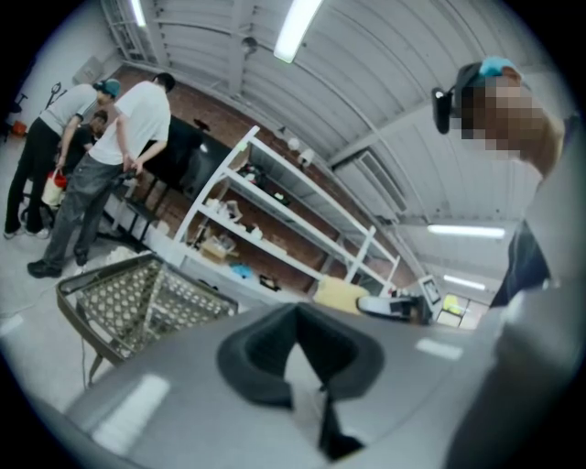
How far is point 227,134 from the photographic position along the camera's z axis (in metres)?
1.602

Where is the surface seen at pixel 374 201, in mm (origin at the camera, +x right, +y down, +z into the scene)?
(1352, -565, 2099)

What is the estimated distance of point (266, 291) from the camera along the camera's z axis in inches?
52.72

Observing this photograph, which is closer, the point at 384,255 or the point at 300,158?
the point at 300,158

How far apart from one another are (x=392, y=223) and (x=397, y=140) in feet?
5.259

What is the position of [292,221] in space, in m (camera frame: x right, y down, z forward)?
(-0.024, -0.167, 1.709)

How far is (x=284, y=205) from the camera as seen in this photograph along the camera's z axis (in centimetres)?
140.2

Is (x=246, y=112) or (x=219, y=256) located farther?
(x=246, y=112)

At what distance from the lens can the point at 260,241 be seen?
1285 mm

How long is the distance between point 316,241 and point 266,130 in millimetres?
1888

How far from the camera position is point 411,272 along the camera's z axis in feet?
11.989

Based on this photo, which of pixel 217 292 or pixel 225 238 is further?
pixel 225 238

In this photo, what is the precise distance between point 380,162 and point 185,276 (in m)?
2.530

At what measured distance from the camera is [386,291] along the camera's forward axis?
218.5 centimetres

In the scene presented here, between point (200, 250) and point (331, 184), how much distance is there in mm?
2113

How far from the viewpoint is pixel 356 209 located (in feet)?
8.042

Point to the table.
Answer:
(137, 298)

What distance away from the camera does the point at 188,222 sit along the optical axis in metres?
1.043
